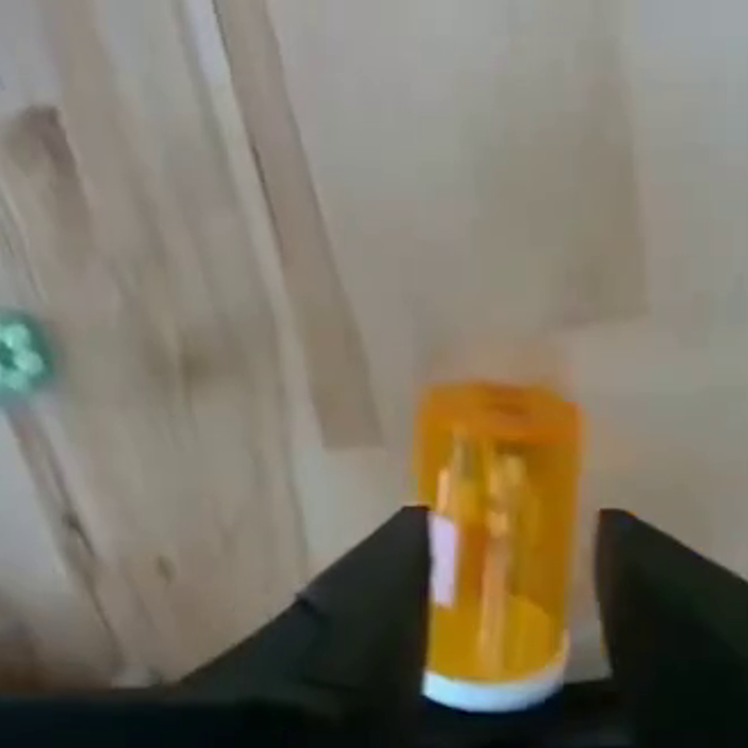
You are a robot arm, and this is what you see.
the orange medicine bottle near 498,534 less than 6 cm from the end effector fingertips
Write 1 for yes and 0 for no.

1

